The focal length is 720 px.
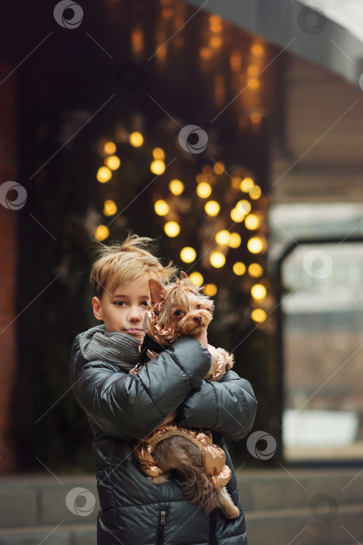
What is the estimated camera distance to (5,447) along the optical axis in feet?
20.9

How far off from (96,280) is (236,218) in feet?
17.3

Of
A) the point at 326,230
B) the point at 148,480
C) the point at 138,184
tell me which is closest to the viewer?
the point at 148,480

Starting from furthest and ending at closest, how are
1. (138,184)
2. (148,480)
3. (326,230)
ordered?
(326,230), (138,184), (148,480)

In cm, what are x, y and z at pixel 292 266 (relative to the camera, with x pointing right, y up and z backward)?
(124, 6, -801)

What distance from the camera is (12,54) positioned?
6352mm

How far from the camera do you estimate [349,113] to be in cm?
723

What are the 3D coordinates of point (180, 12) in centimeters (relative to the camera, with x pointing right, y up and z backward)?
(-1, 188, -521)

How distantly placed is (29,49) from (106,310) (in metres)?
4.49

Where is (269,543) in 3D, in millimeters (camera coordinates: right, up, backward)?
(672, -2067, -5512)

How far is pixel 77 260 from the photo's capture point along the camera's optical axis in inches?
263

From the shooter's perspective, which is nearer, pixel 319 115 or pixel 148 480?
pixel 148 480

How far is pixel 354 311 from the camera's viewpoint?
36.8 ft

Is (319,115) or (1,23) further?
(319,115)

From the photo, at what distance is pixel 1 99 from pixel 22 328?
84.1 inches

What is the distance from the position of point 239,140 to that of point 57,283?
2.52 meters

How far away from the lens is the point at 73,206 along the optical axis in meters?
6.80

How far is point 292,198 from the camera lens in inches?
385

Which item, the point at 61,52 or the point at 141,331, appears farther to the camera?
the point at 61,52

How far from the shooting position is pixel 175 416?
2.05 meters

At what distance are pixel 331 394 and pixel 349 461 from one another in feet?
13.2

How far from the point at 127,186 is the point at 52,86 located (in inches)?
46.2

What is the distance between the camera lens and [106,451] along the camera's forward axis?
212 centimetres
